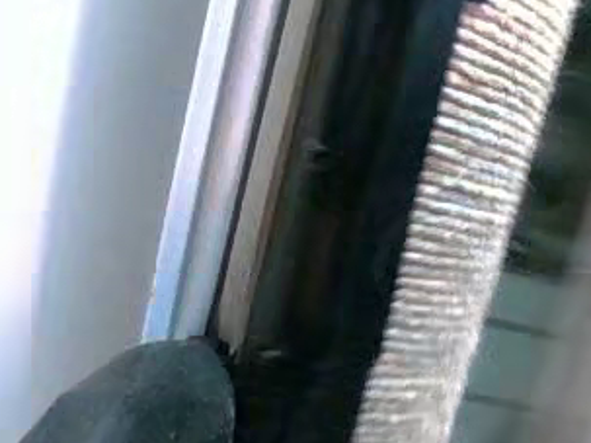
distance from camera to the spot at pixel (441, 153)	8.9 centimeters
camera-to-spot at pixel (196, 401) distance	8.3 centimeters
sensor-to-spot at pixel (315, 147) distance	8.8 centimeters
estimated depth of the spot at pixel (12, 47)	9.9 centimeters
the spot at pixel (472, 281) observed depth	9.9 centimeters
depth at the spot at pixel (229, 404)	8.9 centimeters
camera depth of the spot at pixel (16, 161)	10.3 centimeters
real distance the spot at pixel (315, 147) to the spot at pixel (441, 153)	1.4 centimeters
